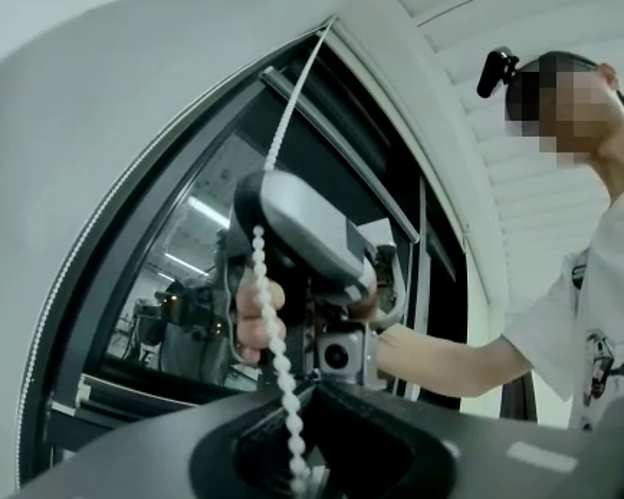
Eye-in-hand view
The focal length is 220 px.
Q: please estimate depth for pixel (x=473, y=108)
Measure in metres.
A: 1.082 metres
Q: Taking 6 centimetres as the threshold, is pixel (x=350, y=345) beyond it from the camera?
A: yep
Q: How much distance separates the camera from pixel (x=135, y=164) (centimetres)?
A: 25.1 centimetres
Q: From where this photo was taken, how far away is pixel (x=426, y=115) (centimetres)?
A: 102.9 centimetres
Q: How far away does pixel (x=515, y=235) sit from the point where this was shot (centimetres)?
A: 170.4 centimetres
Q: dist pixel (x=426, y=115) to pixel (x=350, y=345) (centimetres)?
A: 133.8 centimetres
